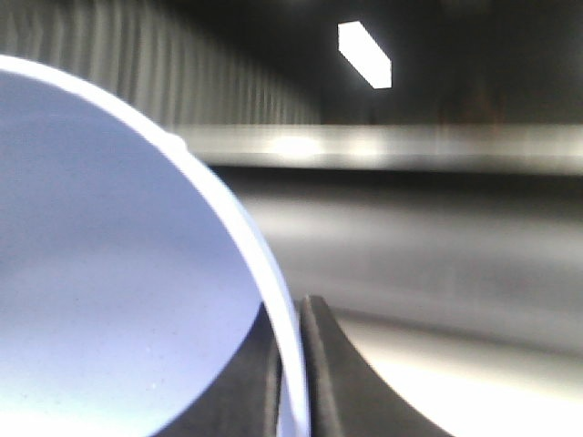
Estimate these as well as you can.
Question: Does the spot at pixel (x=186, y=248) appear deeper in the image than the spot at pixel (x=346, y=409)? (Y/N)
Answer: Y

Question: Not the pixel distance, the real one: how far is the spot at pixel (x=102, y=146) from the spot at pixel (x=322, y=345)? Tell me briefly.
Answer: Around 93 millimeters, point to point.

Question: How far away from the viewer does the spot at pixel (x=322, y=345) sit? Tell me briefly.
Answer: 87 millimeters or so.

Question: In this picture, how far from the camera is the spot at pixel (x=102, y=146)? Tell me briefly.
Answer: Approximately 137 millimeters.

